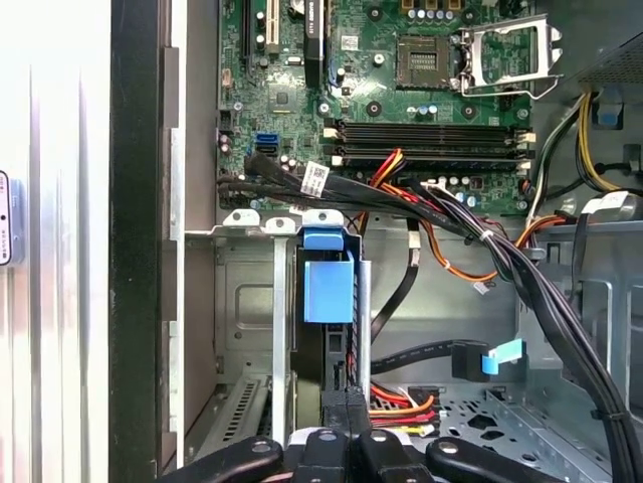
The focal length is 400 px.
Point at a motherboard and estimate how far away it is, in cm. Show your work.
Pixel: (332, 83)
Edge pixels: (220, 107), (529, 107)
Apparent size = 529 - 220 = 309 px
Actual size ≈ 24.3 cm
Depth = focal length · actual size / apparent size = 400 · 24.3 / 309 = 31.5 cm
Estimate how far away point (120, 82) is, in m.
0.15
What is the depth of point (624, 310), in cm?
21.9
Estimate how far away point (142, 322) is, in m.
0.15
